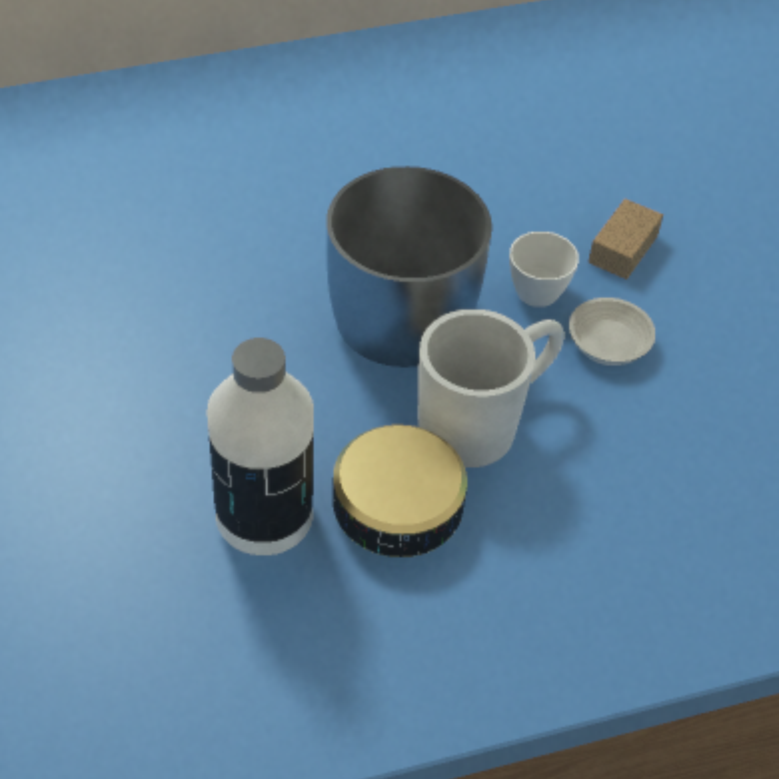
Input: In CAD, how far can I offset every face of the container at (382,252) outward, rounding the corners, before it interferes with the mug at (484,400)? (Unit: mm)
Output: 17 mm
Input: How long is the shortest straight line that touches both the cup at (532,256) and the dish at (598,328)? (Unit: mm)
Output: 16 mm
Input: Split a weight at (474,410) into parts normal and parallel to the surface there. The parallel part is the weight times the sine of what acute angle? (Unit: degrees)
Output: 88 deg
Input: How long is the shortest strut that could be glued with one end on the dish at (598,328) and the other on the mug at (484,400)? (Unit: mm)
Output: 33 mm
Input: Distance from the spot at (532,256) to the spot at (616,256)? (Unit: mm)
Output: 62 mm
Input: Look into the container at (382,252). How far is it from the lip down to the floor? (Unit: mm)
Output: 93 mm
